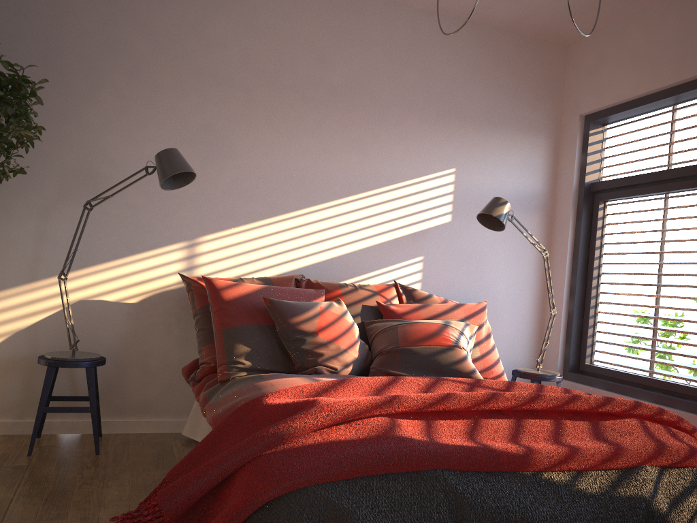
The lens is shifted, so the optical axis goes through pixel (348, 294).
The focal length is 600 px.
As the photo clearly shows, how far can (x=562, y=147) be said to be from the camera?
14.9 feet

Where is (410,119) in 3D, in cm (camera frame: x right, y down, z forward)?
(43, -120, 414)

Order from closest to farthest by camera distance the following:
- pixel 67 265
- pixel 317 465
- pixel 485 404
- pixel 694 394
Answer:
pixel 317 465
pixel 485 404
pixel 67 265
pixel 694 394

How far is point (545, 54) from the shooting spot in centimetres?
450

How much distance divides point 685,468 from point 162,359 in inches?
110

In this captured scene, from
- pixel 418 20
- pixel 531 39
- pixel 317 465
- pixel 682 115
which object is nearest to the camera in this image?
pixel 317 465

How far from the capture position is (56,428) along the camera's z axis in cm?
346

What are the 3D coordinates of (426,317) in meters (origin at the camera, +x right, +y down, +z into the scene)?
(0.47, 0.14, 3.60)

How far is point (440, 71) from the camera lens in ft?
13.8

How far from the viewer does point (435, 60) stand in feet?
13.7

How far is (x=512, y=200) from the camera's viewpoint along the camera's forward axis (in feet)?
14.6

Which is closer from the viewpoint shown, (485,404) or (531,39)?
(485,404)

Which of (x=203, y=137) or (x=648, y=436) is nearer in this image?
(x=648, y=436)

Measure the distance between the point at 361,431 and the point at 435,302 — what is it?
2.10 meters

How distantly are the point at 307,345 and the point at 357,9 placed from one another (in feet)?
7.69

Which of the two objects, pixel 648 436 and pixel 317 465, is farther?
pixel 648 436

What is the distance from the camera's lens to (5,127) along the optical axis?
262 cm

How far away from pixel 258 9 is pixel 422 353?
2373mm

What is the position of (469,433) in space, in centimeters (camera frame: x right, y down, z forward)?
(41, 47, 203)

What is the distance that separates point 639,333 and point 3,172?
12.5ft

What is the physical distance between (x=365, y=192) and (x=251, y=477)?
104 inches

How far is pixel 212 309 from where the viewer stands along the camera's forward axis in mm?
3191

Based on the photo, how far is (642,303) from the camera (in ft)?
13.0
